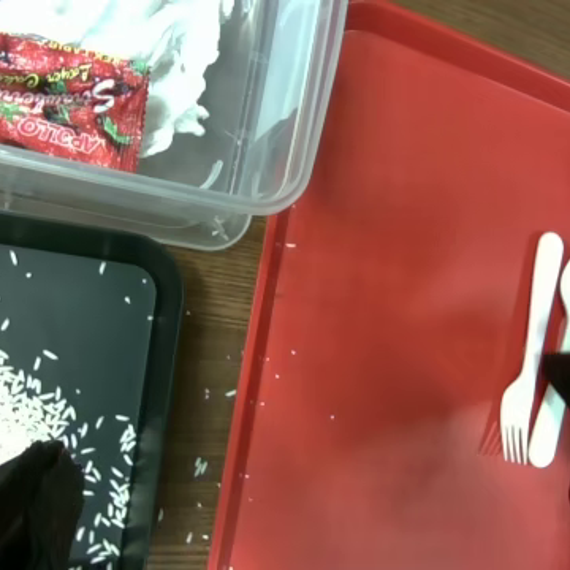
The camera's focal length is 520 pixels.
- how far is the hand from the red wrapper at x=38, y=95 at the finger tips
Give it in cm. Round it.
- The red wrapper at x=38, y=95 lies roughly 21cm from the fingertips.
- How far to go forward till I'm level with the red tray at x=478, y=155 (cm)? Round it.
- Measured along the approach axis, the fingertips are short of the red tray at x=478, y=155 by 28cm.
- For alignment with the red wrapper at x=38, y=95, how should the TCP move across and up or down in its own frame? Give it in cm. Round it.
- The in-plane displacement from the gripper axis to the red wrapper at x=38, y=95 amounts to 12cm left and 5cm up.
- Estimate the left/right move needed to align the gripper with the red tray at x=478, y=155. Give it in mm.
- Taken left-right from the claw, the red tray at x=478, y=155 is located 102mm right.
